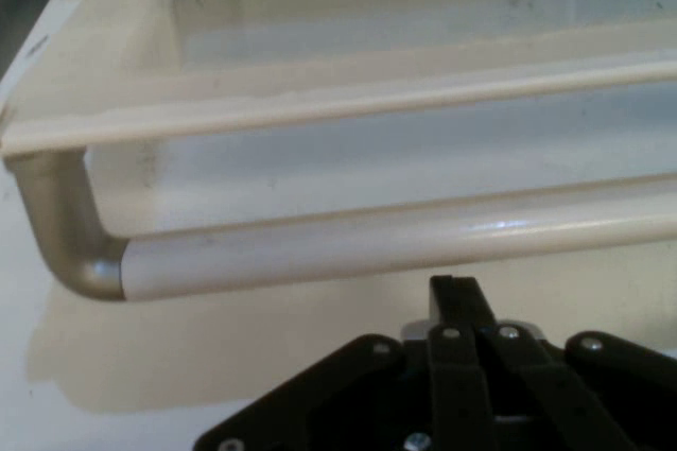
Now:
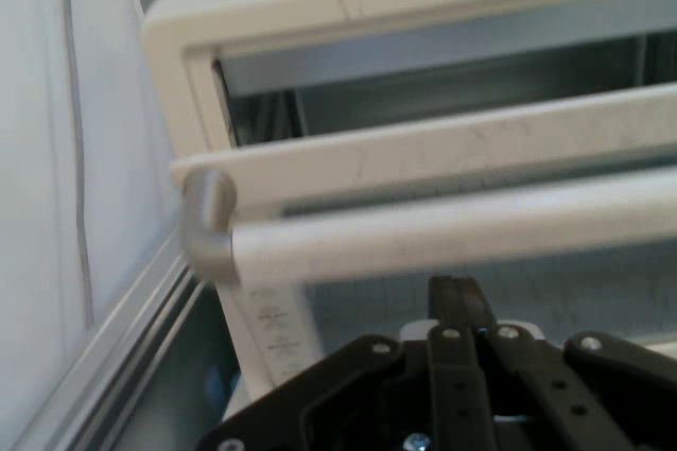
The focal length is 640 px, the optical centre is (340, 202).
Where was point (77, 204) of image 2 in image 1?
out of view
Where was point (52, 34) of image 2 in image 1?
out of view
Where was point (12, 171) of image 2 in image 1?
out of view
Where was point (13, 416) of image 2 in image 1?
out of view
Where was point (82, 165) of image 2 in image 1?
out of view
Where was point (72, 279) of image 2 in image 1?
out of view
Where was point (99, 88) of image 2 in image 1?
out of view
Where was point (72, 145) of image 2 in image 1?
out of view
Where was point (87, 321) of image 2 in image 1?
out of view
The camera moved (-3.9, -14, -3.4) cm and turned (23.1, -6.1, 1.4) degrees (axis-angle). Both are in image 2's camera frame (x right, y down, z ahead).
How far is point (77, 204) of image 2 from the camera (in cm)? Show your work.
Same point in image 1: out of view, so can't triangulate
Depth by eye: about 70.4 cm
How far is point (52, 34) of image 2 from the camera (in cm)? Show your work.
Same point in image 1: out of view, so can't triangulate
Depth by eye: about 68.6 cm
